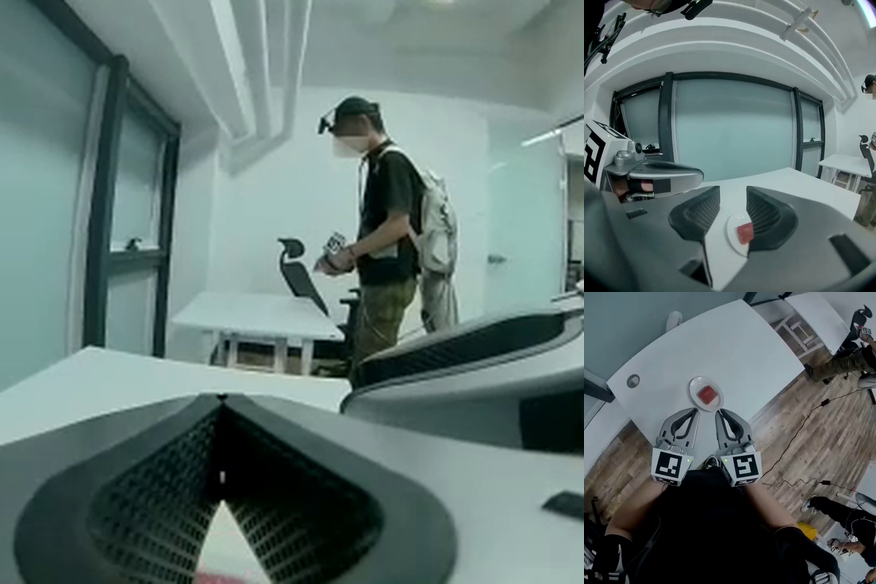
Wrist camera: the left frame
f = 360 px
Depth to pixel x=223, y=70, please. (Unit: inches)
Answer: About 70.1 in from the camera.
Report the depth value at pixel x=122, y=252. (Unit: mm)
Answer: Around 1630 mm.
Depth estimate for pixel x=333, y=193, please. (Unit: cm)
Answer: Approximately 320.9 cm.
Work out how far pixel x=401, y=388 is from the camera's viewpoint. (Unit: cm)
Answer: Around 11.3 cm.
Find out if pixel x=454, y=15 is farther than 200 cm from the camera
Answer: Yes.
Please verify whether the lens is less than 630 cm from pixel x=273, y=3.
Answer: Yes.
